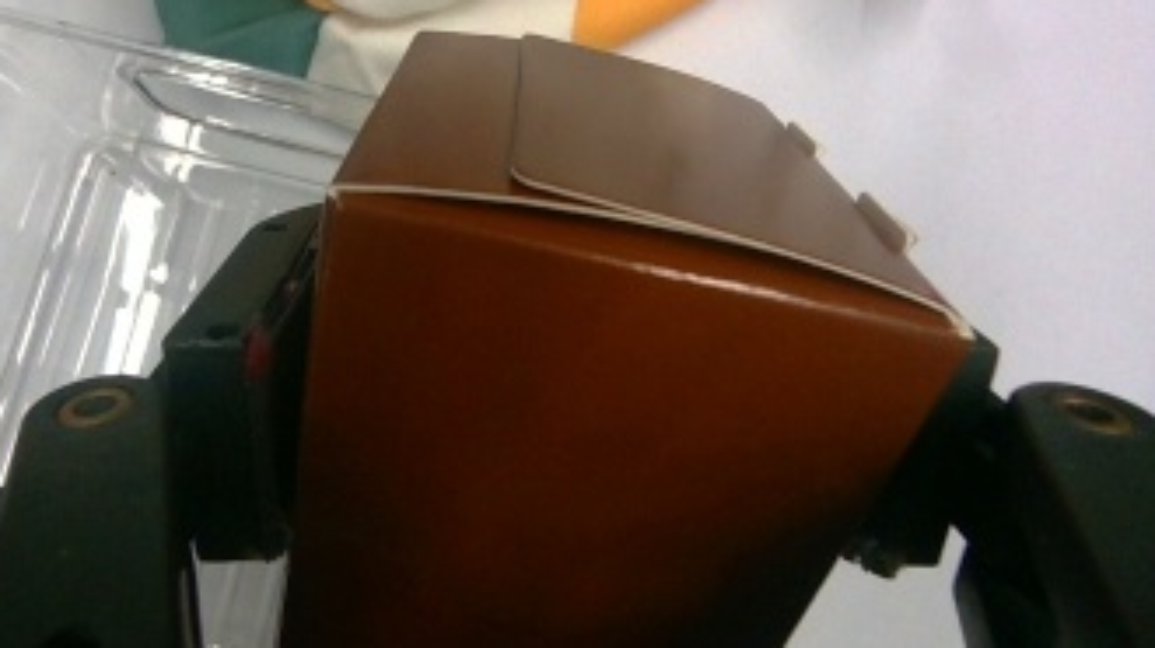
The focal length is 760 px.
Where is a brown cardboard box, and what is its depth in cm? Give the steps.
Location: (638, 348)
Opposite edges: (317, 339), (937, 396)
Size in pixels = sqrt((937 - 317)^2 + (396 - 339)^2) = 623 px
Physical size: about 5.7 cm
Depth = focal length * physical size / size in pixels = 760 * 5.7 / 623 = 7.0 cm
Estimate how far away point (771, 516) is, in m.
0.076
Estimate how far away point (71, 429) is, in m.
0.068
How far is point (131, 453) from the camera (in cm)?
6.5
